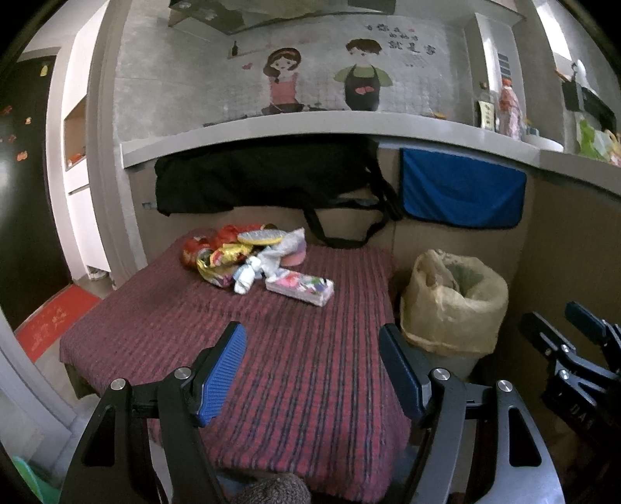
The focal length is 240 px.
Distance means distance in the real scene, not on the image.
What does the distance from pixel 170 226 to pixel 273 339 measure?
63.9 cm

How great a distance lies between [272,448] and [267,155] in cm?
57.2

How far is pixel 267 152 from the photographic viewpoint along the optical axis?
0.534 metres

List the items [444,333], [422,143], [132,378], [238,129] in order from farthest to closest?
[238,129]
[422,143]
[444,333]
[132,378]

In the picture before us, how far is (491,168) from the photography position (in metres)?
0.417

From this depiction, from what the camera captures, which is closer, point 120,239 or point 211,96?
point 120,239

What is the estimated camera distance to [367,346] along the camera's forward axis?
0.303 meters

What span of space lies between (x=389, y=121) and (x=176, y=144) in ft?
1.908

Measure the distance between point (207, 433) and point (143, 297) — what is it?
1.101 feet

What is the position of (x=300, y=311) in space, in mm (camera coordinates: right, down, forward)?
(-17, 78, 374)

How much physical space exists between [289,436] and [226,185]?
589 millimetres

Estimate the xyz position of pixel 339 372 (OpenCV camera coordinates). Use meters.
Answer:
(0.034, 0.134, 0.268)

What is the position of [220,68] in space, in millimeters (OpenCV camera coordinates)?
(-489, -1043, 899)

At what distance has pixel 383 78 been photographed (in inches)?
31.45

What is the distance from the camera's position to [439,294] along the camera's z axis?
15.14 inches

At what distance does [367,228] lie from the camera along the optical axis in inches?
22.56

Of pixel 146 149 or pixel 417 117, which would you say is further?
pixel 146 149

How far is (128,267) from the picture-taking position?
74.6cm

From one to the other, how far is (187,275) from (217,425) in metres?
0.361

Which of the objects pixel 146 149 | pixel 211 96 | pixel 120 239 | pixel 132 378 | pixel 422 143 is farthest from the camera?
pixel 211 96

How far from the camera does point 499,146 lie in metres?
0.373

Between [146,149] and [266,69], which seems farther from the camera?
[266,69]

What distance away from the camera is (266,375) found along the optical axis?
0.868 ft
